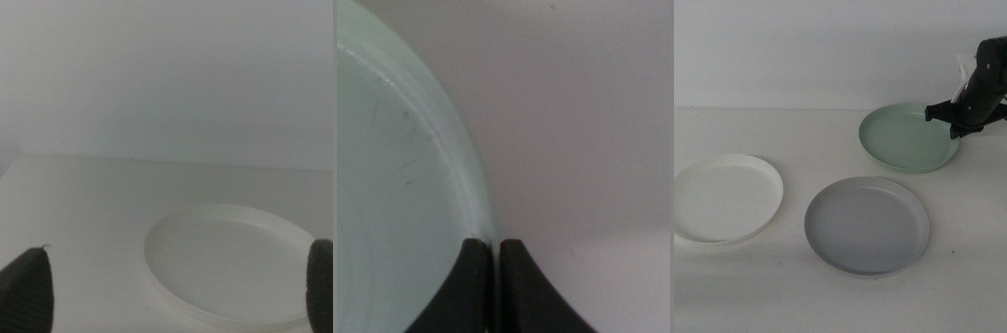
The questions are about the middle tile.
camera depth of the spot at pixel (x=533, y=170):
14.1 cm
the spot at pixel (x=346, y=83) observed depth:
13.4 cm
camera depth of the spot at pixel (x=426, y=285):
13.3 cm
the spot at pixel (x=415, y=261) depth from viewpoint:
13.3 cm
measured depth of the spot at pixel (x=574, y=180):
14.3 cm
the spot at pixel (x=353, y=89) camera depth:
13.4 cm
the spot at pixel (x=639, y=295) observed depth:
14.3 cm
